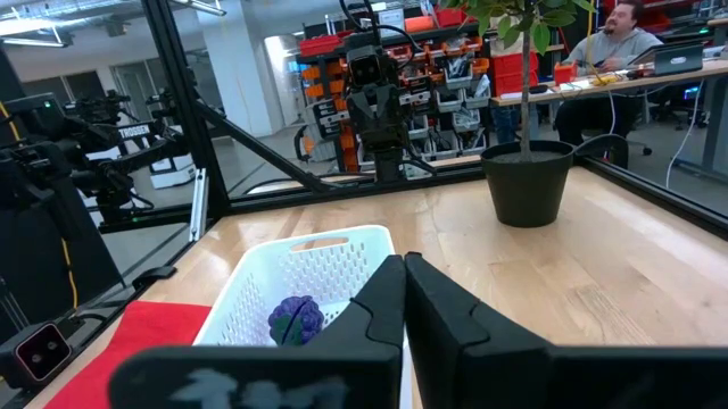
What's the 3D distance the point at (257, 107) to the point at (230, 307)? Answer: 188.2 inches
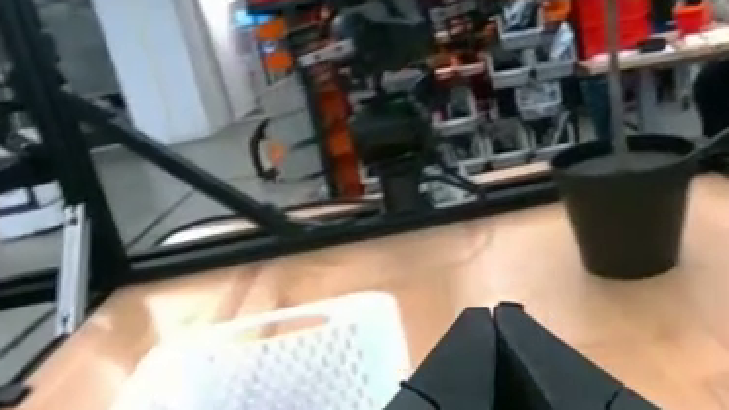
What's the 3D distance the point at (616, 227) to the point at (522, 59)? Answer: 68.1 inches
